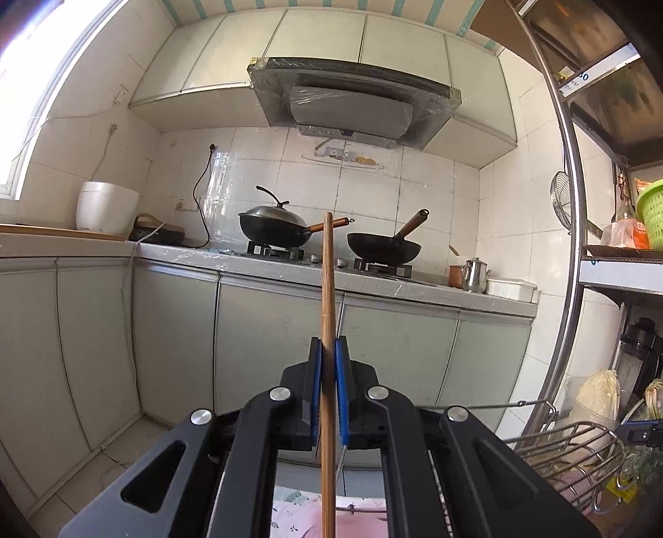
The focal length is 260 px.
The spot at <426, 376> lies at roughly 30 inches from the camera.
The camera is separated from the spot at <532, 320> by 30 inches.
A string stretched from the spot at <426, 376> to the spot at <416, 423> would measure 32 inches.
